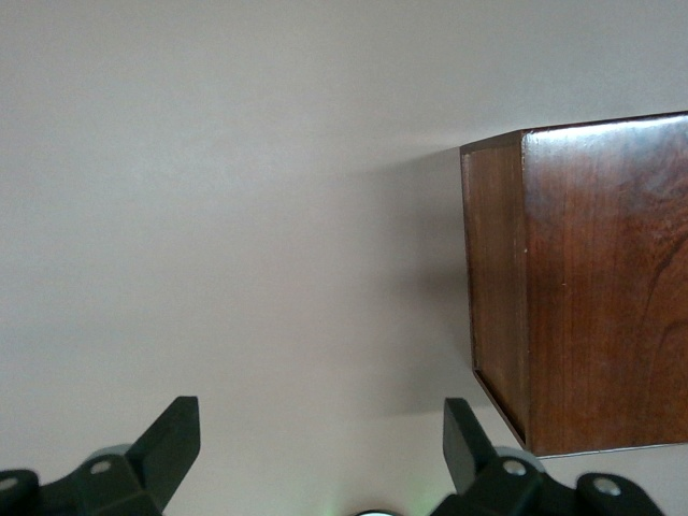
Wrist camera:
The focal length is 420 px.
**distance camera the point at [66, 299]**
About 631 millimetres

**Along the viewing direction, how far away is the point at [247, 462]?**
About 685 millimetres

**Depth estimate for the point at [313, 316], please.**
About 637 millimetres

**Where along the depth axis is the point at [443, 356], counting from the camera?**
About 649 millimetres

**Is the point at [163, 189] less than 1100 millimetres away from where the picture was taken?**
Yes

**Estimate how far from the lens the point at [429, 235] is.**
About 613 millimetres

